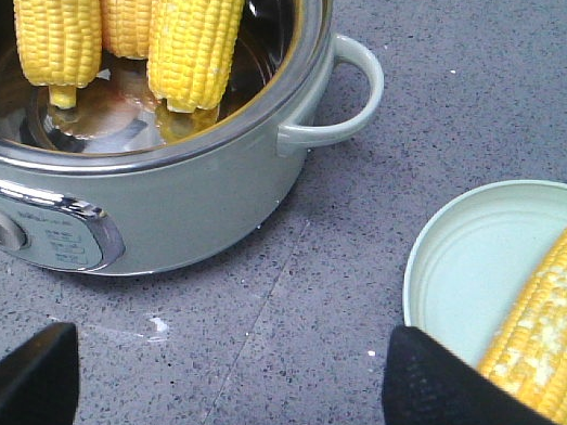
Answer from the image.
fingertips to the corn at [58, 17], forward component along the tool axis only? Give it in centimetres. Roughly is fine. 23 centimetres forward.
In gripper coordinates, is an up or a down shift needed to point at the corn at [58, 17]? To aim directly at the corn at [58, 17], the end effector must shift, in its own frame, up.
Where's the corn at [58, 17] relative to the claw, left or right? Left, I think.
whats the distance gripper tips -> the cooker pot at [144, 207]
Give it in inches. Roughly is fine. The fingertips are 6 inches from the cooker pot at [144, 207].
